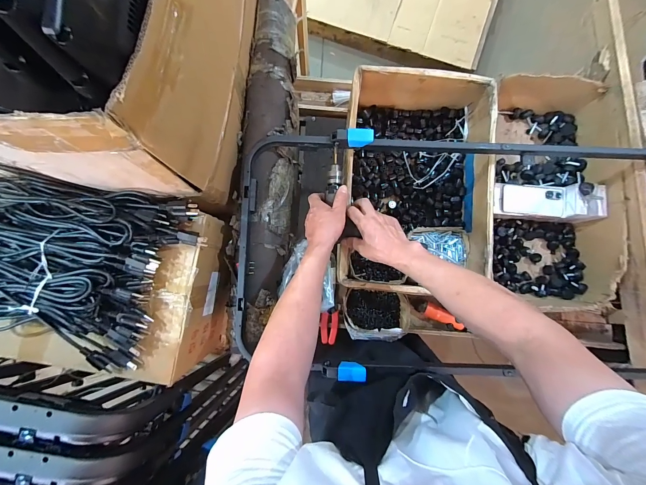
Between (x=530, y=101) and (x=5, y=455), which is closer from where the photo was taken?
(x=5, y=455)

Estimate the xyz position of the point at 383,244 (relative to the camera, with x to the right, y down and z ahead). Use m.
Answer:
(0.117, 0.004, 0.553)

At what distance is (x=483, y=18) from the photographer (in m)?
1.52

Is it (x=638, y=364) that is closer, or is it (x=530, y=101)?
(x=638, y=364)

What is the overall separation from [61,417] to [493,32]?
2.32m

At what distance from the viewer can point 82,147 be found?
36.6 centimetres

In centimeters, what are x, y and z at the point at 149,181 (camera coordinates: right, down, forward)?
(-28.9, -10.1, 48.1)

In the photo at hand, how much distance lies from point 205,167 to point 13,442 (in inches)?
19.90

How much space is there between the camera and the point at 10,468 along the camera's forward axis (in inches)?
16.38

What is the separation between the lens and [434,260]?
1.655 feet

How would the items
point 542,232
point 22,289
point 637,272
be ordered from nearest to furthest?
point 22,289 → point 637,272 → point 542,232

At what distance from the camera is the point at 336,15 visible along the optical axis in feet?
5.07

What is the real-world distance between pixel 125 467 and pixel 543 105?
4.270 feet

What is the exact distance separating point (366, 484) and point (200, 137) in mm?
520

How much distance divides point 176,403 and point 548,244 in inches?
40.78

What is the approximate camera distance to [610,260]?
0.72m

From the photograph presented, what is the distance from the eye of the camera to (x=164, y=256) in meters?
0.58

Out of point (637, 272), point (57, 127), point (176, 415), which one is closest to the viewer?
point (57, 127)

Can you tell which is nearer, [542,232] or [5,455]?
[5,455]

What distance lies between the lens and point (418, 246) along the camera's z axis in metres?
0.54

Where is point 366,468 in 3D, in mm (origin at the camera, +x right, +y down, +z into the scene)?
(45, 231, 296)

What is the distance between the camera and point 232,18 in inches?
20.89

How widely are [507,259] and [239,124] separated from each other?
79.3 cm
